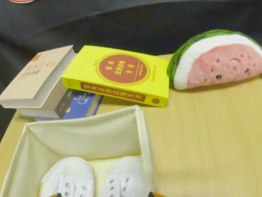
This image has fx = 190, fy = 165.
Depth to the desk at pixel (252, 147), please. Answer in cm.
31.7 cm
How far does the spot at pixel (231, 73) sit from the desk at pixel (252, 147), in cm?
22.0 cm
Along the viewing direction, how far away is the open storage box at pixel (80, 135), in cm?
28.4 cm
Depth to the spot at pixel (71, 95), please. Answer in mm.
502 mm
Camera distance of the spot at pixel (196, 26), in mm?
629 mm
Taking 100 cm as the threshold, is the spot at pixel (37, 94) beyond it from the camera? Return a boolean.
false
